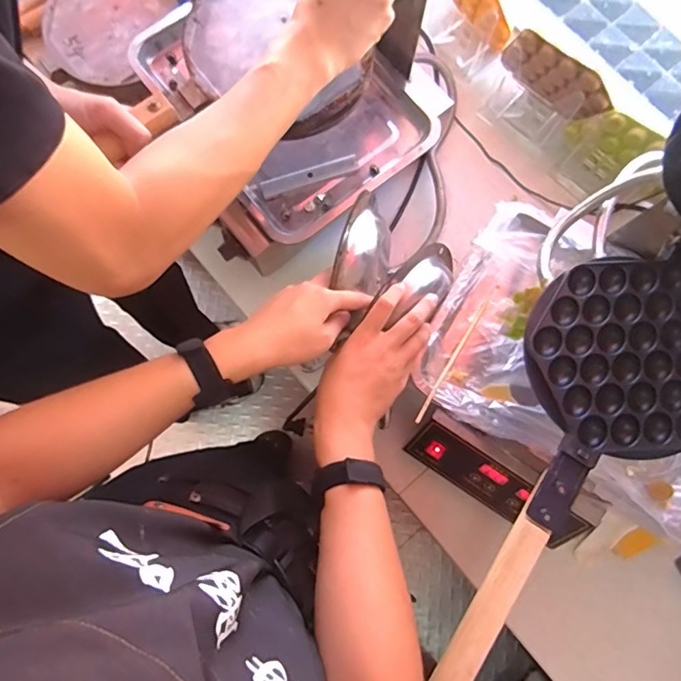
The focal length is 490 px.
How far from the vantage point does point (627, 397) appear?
0.46 meters

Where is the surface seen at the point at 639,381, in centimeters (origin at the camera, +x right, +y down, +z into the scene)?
(27.6, 3.8, 45.4)

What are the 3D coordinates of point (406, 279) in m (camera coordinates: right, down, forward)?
(0.071, -0.065, 0.529)

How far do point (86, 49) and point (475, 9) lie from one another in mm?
550

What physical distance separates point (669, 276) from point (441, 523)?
1.246 feet

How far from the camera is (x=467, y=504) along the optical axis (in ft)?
2.06

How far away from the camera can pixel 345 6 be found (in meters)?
0.43

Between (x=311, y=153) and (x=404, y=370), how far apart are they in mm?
315

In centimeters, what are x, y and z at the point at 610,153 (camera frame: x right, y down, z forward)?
(35.6, -24.7, 64.7)

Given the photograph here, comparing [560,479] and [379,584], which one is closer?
[379,584]

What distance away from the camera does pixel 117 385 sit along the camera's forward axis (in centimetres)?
39.5

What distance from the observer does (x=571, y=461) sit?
1.451 ft

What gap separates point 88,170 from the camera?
0.29 meters

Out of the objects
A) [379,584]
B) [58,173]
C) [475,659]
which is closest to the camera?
[58,173]

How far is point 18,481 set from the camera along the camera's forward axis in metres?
0.35

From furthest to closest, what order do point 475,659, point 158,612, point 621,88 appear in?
point 621,88
point 475,659
point 158,612

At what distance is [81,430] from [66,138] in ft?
0.68

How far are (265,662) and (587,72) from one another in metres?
0.69

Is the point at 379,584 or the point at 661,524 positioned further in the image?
the point at 661,524

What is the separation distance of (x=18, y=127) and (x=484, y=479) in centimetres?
54.8

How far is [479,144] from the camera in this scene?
73.8 cm

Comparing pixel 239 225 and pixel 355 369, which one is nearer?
pixel 355 369

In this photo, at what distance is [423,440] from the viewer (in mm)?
592
